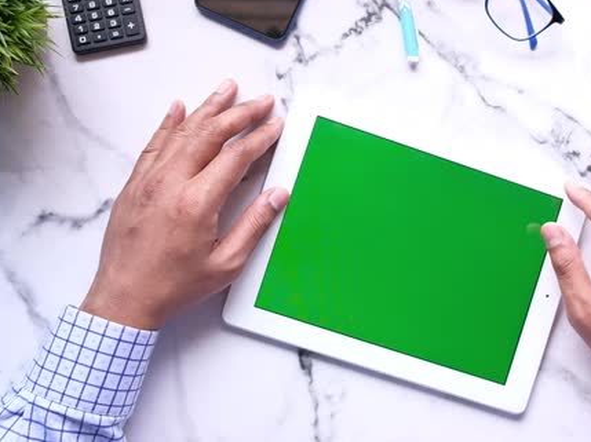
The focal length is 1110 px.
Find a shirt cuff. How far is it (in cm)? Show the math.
Pixel: (91, 364)
Opposite edges: (29, 371), (149, 360)
Span in the image = sqrt((149 - 29)^2 + (371 - 360)^2) = 121 px
Physical span: about 8.7 cm
Depth = focal length * physical span / span in the image = 1110 * 8.7 / 121 = 79.8 cm
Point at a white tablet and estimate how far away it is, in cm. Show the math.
Pixel: (405, 258)
Opposite edges: (265, 183), (551, 318)
Span in the image = sqrt((551 - 265)^2 + (318 - 183)^2) = 316 px
Physical span: about 24.4 cm
Depth = focal length * physical span / span in the image = 1110 * 24.4 / 316 = 85.7 cm
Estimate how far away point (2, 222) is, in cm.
84.4
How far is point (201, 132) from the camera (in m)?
0.813
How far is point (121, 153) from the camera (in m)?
0.847
